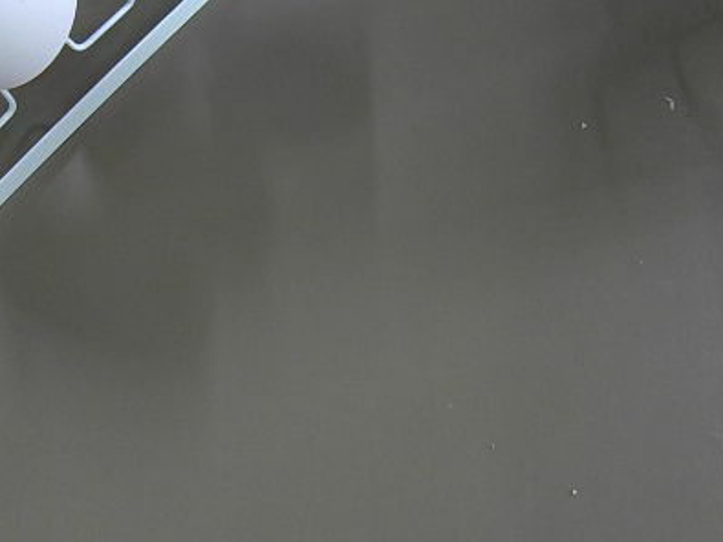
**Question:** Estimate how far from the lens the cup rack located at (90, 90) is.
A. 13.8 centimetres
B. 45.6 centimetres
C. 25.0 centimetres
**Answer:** B.

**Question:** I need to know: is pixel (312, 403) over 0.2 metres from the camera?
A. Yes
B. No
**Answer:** A.

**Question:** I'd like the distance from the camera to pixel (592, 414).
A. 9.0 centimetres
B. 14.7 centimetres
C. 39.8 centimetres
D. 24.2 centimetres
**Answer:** C.

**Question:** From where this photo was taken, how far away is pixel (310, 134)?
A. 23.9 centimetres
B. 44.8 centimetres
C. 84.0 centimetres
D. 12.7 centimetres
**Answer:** B.

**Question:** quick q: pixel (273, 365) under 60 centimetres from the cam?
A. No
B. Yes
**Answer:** B.

